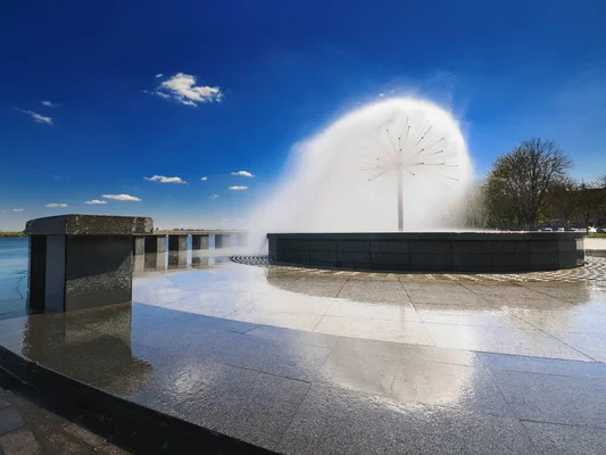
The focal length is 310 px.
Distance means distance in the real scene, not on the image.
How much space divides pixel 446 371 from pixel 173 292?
18.0 ft

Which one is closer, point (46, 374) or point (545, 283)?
point (46, 374)

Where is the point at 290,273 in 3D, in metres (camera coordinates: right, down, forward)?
(-0.43, 1.50, 9.94)

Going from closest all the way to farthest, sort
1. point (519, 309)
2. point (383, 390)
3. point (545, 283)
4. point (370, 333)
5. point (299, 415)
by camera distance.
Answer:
point (299, 415)
point (383, 390)
point (370, 333)
point (519, 309)
point (545, 283)

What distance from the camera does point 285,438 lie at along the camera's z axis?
6.05ft

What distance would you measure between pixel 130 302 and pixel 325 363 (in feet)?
12.9

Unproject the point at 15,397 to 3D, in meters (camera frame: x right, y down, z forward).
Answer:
(-2.51, 1.48, 2.55)

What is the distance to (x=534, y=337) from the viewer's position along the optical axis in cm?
407

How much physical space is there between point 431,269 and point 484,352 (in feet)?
23.9

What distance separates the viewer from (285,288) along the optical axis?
289 inches

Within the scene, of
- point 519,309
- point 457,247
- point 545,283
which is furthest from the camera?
point 457,247

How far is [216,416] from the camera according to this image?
2025mm

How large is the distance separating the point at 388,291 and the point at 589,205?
6817 cm

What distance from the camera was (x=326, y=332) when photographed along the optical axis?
405 cm

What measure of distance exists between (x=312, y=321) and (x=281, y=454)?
114 inches

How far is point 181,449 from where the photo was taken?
6.47ft

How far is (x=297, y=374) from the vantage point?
2.73 m

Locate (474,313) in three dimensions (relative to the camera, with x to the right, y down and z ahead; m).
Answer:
(2.81, 1.42, 5.23)

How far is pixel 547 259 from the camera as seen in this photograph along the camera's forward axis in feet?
36.6

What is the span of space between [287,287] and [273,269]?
3699 mm

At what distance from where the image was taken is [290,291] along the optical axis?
22.8 feet

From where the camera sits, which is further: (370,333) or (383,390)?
(370,333)
